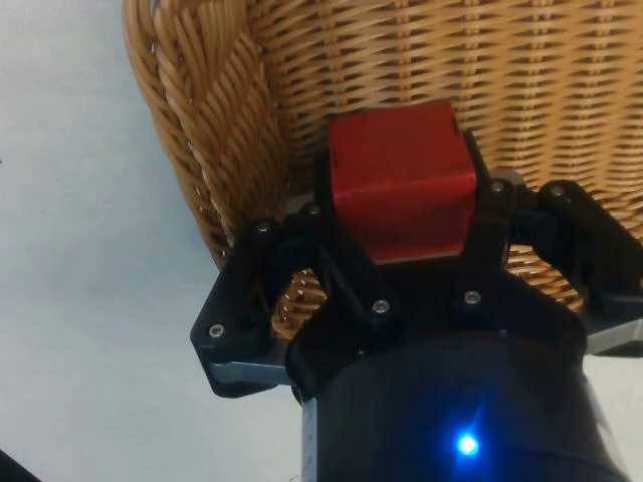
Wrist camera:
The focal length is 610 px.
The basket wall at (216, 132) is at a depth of 8.2 inches.
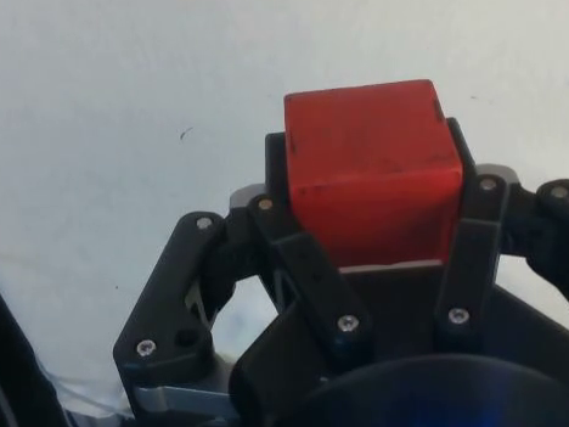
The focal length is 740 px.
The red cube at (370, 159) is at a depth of 7.2 inches.
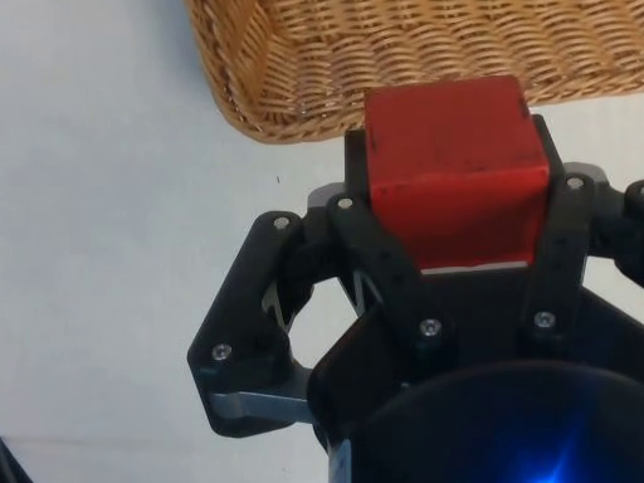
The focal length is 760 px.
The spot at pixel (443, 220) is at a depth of 7.3 inches.
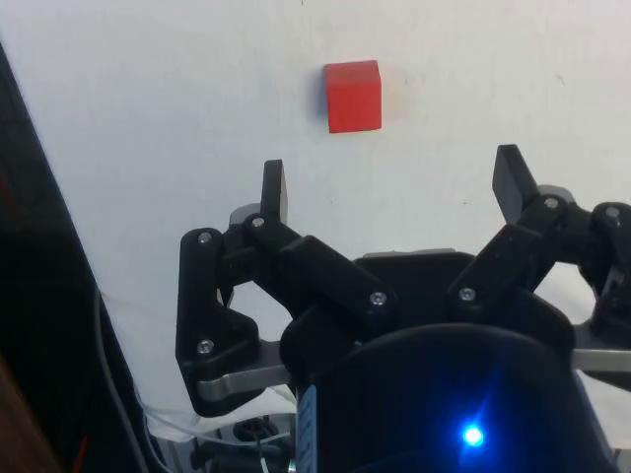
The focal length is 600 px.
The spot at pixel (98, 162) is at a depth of 25.6 inches.
